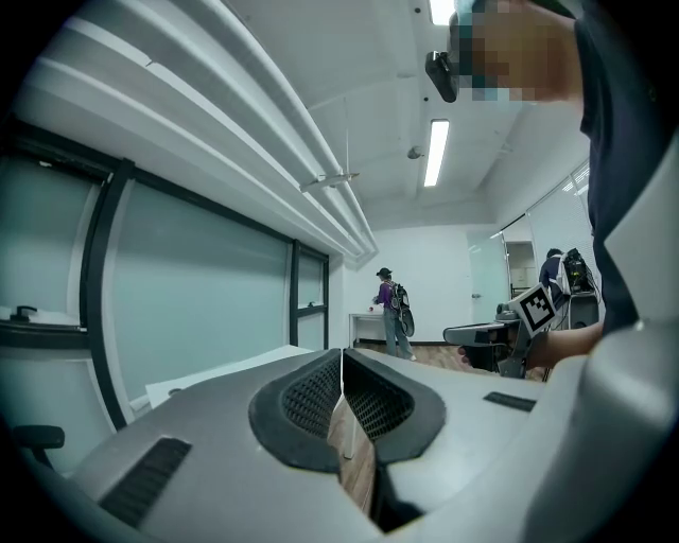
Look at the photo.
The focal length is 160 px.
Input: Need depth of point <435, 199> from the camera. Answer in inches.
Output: 128.1in
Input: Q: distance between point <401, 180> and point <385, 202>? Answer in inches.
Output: 29.5in
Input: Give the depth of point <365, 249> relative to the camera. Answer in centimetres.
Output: 333.6cm
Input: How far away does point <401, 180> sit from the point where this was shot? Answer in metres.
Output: 2.942m
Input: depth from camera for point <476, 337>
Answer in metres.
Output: 0.219m
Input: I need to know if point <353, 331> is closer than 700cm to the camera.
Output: Yes
